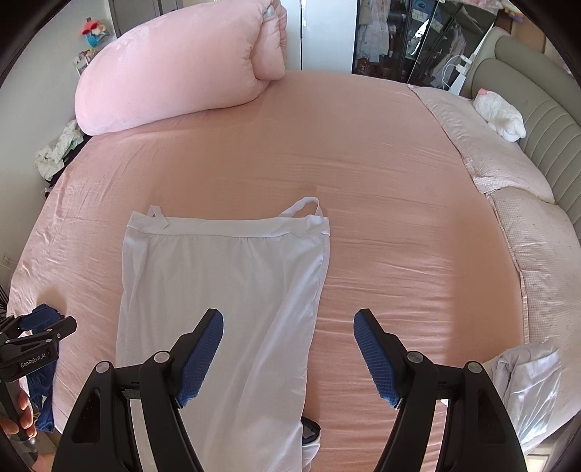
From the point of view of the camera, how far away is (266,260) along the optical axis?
328 mm

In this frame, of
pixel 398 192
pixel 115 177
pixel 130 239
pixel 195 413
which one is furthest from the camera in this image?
pixel 115 177

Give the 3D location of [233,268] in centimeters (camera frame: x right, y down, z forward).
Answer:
(-8.4, 2.4, 32.4)

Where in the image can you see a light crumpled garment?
[523, 381]

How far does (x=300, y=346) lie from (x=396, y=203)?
305mm

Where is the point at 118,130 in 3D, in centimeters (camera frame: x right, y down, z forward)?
(-66.4, -47.5, 57.6)

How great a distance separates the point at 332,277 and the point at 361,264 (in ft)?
0.17

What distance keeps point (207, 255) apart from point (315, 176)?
246mm

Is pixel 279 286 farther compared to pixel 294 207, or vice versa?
pixel 294 207

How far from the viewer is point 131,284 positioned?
0.984 feet

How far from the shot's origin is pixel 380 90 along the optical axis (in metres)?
0.67

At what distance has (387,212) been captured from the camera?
0.37 m

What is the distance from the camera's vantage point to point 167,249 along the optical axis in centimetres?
34.3

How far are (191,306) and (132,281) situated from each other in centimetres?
12.2

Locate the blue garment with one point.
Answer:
[43,399]

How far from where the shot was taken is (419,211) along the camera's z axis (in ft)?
1.22

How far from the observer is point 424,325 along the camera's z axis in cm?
27.4

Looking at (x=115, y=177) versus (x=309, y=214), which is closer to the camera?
(x=309, y=214)

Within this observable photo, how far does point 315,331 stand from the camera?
28.1 centimetres
